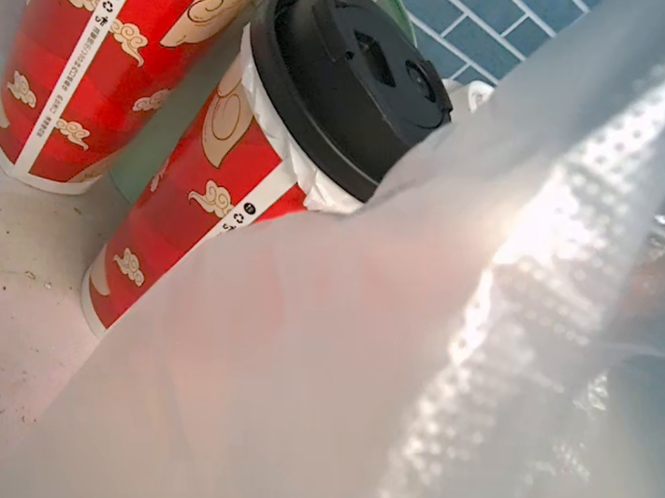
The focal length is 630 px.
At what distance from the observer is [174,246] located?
25.8cm

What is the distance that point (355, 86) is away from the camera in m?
0.20

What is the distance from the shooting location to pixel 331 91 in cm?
20.1

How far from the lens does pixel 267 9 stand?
216mm

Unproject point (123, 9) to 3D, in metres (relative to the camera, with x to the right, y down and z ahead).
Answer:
(-0.079, -0.084, 0.236)

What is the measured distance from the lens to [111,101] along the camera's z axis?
0.898 feet

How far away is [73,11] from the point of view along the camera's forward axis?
0.802 feet

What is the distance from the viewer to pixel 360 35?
0.22 meters

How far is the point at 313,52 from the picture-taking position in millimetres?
203

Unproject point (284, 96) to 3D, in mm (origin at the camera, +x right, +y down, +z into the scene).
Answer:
(-16, -46, 204)

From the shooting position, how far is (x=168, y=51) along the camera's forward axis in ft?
0.84
